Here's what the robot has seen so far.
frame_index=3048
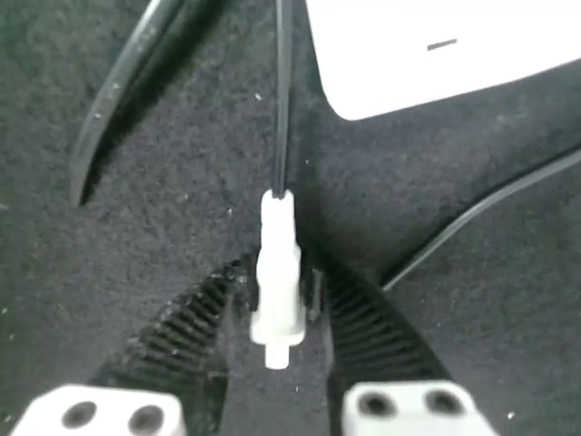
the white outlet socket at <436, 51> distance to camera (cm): 8.8
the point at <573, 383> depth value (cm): 14.1
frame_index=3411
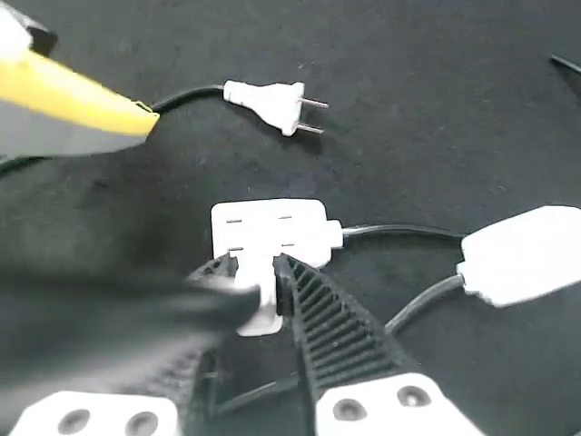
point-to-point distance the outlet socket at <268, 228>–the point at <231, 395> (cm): 7.1
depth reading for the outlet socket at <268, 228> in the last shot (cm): 17.7
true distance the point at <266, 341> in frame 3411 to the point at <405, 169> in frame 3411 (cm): 10.9
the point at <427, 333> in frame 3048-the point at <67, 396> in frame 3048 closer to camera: point at <67, 396> in frame 3048
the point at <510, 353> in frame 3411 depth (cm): 18.6
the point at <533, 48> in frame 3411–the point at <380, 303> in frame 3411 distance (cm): 17.3
